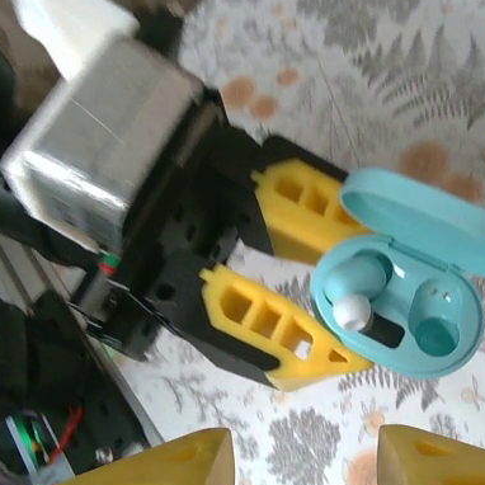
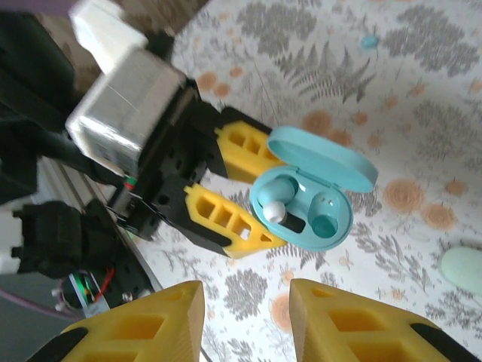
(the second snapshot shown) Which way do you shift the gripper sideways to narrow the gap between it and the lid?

right

